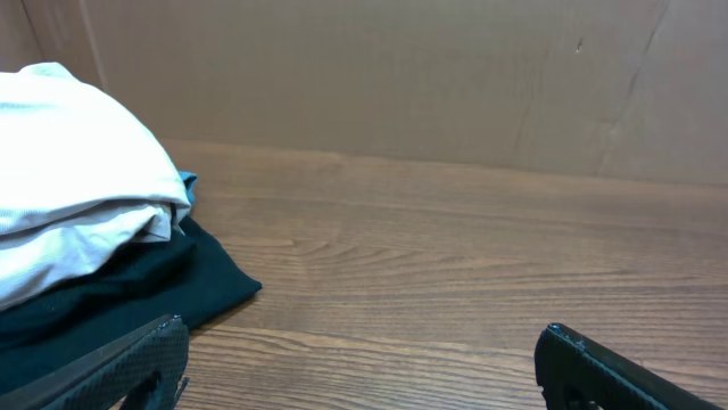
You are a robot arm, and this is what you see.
> From the tips of the fingers, how far is it to the black garment at (193,290)?
23.7 centimeters
> Along the direction of approach, how far does the white garment at (92,187) lie ahead of the tips?
15.0 centimeters
> For alignment with the white garment at (92,187), is a rightward move of the end effector required?
No
